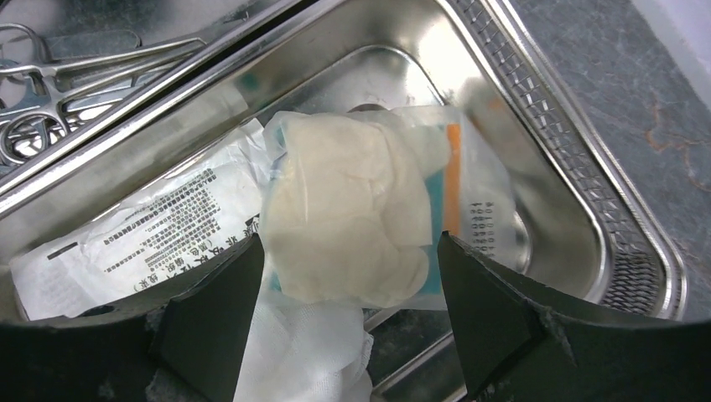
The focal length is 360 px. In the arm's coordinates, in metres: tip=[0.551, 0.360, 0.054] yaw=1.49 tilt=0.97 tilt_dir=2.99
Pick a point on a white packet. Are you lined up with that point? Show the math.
White packet: at (184, 218)
Spot straight below the gripper: (348, 242)
Gap right in the picture ~ -0.074 m
Gap up in the picture ~ 0.011 m
Picture right, in the arm's axes = (cos(yaw), sin(yaw)) = (cos(1.49), sin(1.49)) = (0.081, 0.997)
Picture up, in the arm's axes = (-sin(yaw), cos(yaw)) = (-0.997, 0.081)
Move = gap right * picture right + gap up * picture up = -0.074 * (0.081, 0.997) + 0.011 * (-0.997, 0.081) = (-0.017, -0.073) m
Target = tip + move = (0.551, 0.360) + (-0.017, -0.073) = (0.534, 0.287) m
Length of the move = sqrt((-0.017)**2 + (-0.073)**2) = 0.075 m
Lined up (within 0.02 m)? 0.075 >= 0.02, so no
